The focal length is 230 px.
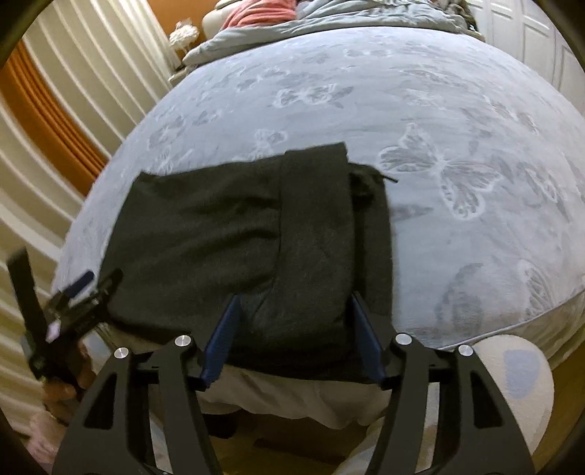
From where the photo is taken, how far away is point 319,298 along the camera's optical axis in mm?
120

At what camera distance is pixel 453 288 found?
132 mm

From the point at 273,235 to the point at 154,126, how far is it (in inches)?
24.40

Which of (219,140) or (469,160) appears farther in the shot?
(219,140)

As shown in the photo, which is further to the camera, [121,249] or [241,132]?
[241,132]

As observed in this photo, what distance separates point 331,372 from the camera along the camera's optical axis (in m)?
0.120

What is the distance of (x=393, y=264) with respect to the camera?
0.156 meters

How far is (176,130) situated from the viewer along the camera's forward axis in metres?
0.409

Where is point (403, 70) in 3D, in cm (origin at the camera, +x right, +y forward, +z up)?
(21.7, 31.4, 33.5)

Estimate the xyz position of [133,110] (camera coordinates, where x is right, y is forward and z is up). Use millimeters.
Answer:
(-1183, 1138, 948)

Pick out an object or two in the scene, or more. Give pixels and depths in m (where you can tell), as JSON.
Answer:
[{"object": "pants", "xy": [227, 234], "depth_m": 0.172}, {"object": "round white stool", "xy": [512, 373]}]

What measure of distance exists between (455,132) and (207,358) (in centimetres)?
32.0

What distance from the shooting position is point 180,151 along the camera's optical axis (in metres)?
0.339

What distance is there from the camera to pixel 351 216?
148 mm

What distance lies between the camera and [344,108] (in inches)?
10.74

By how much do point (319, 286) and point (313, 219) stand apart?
0.049 m

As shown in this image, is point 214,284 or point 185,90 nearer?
point 214,284

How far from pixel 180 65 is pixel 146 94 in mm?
621
